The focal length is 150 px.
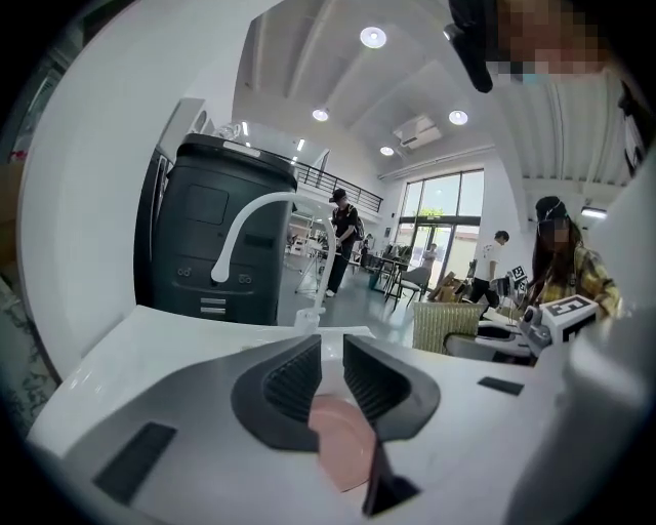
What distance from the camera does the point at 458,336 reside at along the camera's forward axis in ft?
0.46

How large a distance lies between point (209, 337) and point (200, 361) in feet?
0.23

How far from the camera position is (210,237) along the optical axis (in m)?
0.47

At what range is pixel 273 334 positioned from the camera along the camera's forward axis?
36.8cm

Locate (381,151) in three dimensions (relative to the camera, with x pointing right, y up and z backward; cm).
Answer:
(188.2, 409.7, -493.5)

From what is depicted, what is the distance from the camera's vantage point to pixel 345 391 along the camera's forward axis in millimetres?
369

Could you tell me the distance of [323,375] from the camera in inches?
13.46

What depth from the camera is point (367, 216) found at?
6344 mm

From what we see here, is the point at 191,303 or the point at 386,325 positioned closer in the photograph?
the point at 191,303

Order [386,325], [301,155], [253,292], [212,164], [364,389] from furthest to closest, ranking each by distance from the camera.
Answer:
[301,155] > [386,325] > [253,292] > [212,164] > [364,389]

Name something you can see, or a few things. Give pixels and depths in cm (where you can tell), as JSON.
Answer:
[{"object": "pink plate", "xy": [344, 445]}, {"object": "dark bin", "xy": [219, 246], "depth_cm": 49.2}]

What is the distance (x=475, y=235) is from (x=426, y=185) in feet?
8.91

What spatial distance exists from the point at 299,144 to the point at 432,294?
634.6cm

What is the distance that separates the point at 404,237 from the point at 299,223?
4.02 m

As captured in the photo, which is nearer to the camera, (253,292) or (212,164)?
(212,164)

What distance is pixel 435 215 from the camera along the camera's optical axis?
458.7 centimetres

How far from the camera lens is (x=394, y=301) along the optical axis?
278.9cm

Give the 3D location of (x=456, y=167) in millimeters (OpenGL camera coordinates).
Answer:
(3655, 2724, -3380)
